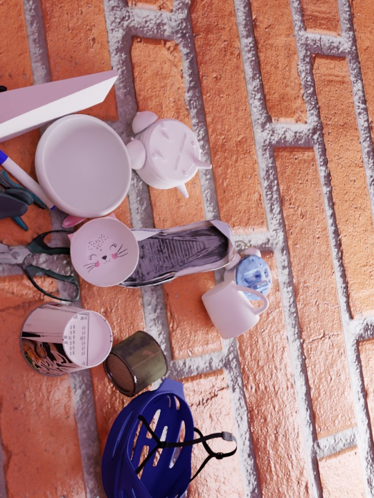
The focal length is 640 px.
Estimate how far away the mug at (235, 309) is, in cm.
119.2
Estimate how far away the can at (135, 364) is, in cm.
107.8
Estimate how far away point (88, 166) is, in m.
1.053
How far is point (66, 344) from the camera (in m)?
0.947
